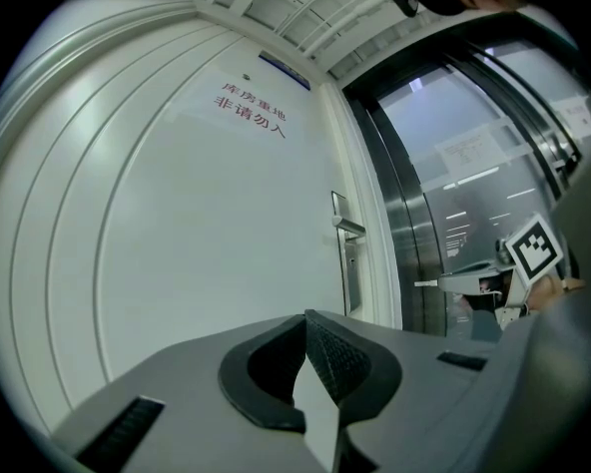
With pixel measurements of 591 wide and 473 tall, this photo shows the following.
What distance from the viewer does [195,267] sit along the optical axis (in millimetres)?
165

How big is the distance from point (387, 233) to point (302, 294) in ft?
1.56

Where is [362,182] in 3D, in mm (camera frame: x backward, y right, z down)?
(-482, 233, -192)

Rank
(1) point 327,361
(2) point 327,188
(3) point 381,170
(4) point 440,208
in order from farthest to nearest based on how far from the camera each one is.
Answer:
(3) point 381,170 → (4) point 440,208 → (2) point 327,188 → (1) point 327,361

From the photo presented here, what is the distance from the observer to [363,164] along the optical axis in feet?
1.70

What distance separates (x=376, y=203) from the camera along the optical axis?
1.569ft

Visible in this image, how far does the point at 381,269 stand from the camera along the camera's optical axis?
0.40 metres

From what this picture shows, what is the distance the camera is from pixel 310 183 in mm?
359

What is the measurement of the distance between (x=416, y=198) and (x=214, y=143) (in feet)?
2.78

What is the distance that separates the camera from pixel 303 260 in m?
0.28

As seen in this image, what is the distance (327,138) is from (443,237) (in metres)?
0.67

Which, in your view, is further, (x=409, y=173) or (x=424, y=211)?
(x=409, y=173)

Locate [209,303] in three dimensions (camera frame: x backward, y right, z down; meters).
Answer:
(-0.163, -0.107, 0.082)

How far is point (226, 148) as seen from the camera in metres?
0.23

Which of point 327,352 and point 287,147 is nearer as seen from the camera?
point 327,352

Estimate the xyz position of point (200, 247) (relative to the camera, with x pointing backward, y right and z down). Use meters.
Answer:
(-0.174, -0.121, 0.014)

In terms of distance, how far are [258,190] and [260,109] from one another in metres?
0.24

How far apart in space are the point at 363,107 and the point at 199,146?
1.24 metres

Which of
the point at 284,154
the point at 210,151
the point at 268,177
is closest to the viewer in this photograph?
the point at 210,151

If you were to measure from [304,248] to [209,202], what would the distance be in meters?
0.18

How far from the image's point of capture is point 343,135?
1.754 ft

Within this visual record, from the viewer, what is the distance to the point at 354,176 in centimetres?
47.2

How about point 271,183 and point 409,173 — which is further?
point 409,173
